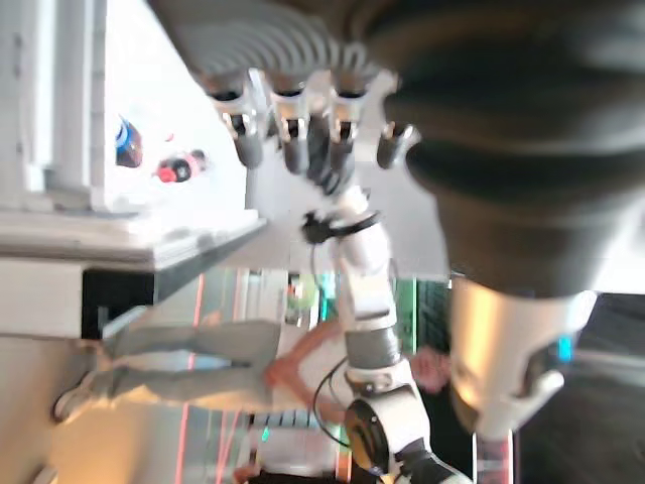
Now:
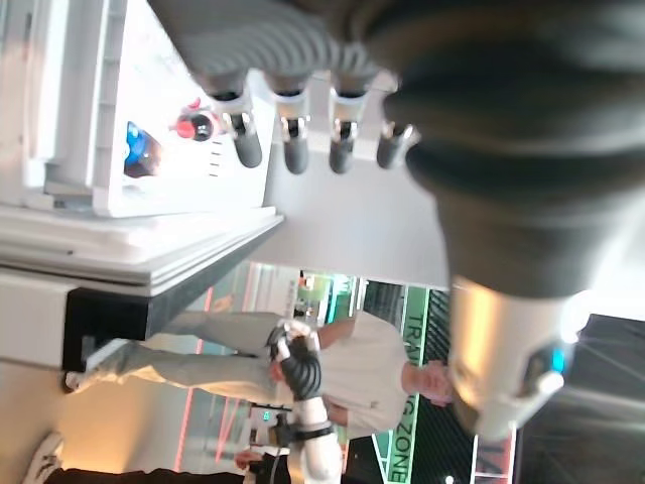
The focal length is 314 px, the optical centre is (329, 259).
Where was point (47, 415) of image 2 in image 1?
[39, 449]
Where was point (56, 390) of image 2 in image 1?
[47, 421]
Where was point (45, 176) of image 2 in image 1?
[44, 182]
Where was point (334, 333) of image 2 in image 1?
[325, 333]
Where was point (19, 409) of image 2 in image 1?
[10, 443]
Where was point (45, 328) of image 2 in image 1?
[63, 304]
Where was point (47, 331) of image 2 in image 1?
[65, 306]
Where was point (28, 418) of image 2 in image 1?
[20, 452]
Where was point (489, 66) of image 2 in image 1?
on the gripper
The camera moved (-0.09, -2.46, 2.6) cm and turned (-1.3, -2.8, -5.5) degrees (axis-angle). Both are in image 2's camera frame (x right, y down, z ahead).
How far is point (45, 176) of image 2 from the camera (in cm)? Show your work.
Match in image 1: (44, 182)
Lens distortion: small
Without the rotation = (44, 182) rotated by (1.3, 2.8, 5.5) degrees = (78, 152)
Parallax in x = 78 − 45 = 33 px
Pixels from centre = 78 − 329 = -251 px
Depth = (focal length × move right − pixels from centre × move ahead) / parallax = (314 × (-0.09) − (-251) × 2.6) / 33 = (-28.26 − (-652.6)) / 33 = 624.34 / 33 = 18.9 cm
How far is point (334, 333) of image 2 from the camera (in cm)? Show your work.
Match in image 1: (325, 333)
Lens distortion: small
Without the rotation = (325, 333) rotated by (1.3, 2.8, 5.5) degrees = (334, 326)
Parallax in y = 326 − 333 = -7 px, too small to triangulate
Estimated depth ≈ 115.8 cm
